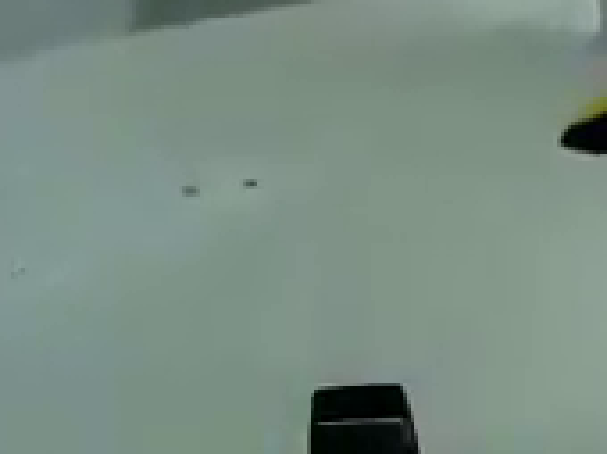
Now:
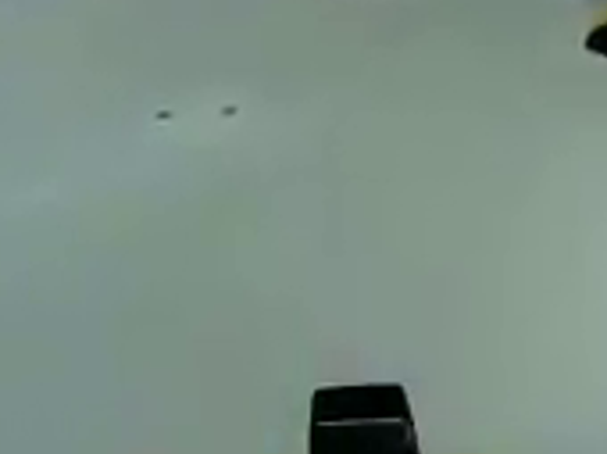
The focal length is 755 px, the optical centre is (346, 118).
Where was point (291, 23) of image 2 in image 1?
[307, 81]
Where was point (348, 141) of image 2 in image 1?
[359, 202]
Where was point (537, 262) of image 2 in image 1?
[531, 316]
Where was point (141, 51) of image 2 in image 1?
[163, 115]
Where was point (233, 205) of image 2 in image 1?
[253, 269]
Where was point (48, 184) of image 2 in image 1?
[80, 251]
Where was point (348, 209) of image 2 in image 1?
[358, 270]
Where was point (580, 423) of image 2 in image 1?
out of view
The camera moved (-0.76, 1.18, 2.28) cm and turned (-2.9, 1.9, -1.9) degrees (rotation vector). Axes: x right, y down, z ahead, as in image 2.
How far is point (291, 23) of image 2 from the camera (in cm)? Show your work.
In image 1: (307, 81)
Lens distortion: small
Without the rotation = (307, 81) rotated by (2.9, -1.9, 1.9) degrees = (284, 41)
Parallax in y = 41 − 23 = 18 px
Pixels from centre = 41 − 118 = -77 px
Depth = (focal length × move down − pixels from centre × move ahead) / parallax = (755 × 1.18 − (-77) × 2.28) / 18 = (890.9 − (-175.56)) / 18 = 1066.46 / 18 = 59.2 cm
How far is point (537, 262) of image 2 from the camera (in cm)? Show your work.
In image 1: (531, 316)
Lens distortion: too large to triangulate
Depth by eye ≈ 24.1 cm
